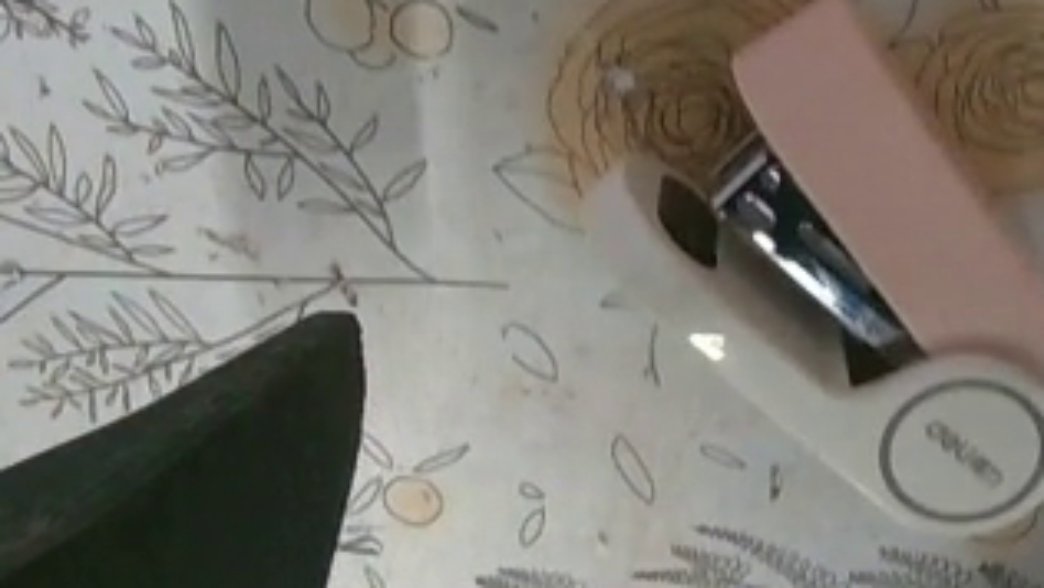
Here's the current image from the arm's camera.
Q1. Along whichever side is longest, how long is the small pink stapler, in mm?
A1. It measures roughly 59 mm.

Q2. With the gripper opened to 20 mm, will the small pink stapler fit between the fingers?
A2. no

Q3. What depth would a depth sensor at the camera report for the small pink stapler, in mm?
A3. The camera is 157 mm from the small pink stapler.

